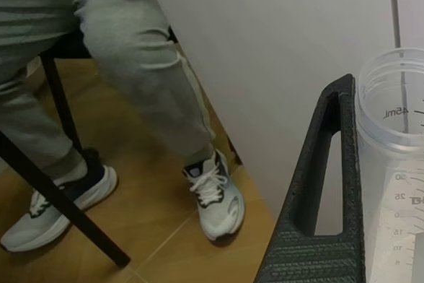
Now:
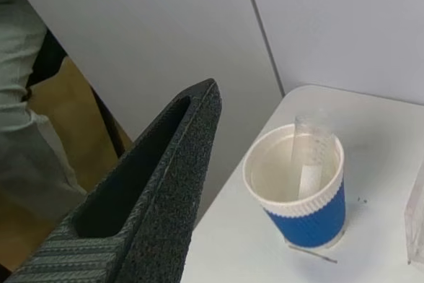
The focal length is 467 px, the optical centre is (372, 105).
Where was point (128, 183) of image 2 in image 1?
on the gripper
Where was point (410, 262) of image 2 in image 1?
out of view
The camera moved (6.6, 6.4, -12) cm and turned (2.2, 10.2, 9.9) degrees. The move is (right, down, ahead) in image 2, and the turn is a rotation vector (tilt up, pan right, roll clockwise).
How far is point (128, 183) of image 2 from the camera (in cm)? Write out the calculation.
Match in image 1: it moves with the camera, so can't triangulate
Depth by eye ≈ 8.6 cm
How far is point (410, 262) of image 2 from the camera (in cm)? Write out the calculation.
Match in image 1: out of view, so can't triangulate
Depth by eye ≈ 40.6 cm
